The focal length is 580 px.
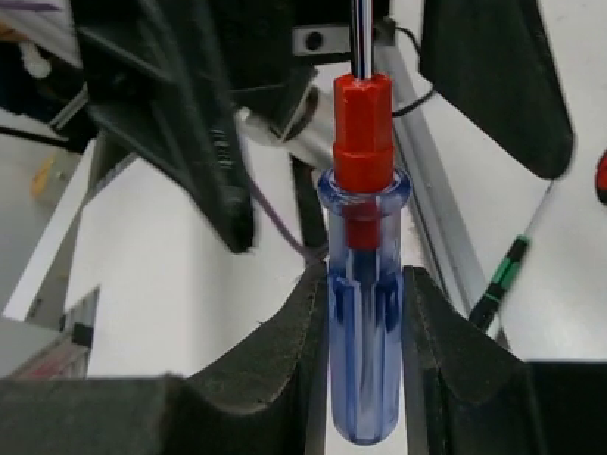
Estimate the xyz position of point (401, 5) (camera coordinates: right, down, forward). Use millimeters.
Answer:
(110, -252, 632)

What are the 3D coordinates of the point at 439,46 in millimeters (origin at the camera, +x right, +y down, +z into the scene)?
(42, -57, 174)

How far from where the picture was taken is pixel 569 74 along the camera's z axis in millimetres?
432

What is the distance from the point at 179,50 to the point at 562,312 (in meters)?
0.33

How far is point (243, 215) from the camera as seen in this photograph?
11.5cm

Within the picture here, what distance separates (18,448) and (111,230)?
95.6 cm

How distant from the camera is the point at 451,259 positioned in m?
0.45

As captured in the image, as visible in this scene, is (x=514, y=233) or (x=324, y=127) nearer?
(x=514, y=233)

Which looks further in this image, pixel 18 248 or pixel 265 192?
pixel 18 248

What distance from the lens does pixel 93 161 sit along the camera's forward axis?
45.27 inches

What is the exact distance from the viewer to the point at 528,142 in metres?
0.14

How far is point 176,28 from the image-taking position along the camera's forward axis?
0.12 meters

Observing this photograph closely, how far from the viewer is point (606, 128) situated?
1.282 ft

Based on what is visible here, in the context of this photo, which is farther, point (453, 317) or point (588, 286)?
point (588, 286)

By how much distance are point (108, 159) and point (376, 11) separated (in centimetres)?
97.2

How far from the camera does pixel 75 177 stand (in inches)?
47.47

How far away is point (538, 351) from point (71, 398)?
379mm

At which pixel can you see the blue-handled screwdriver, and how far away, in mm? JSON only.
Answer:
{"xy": [363, 314], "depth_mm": 134}
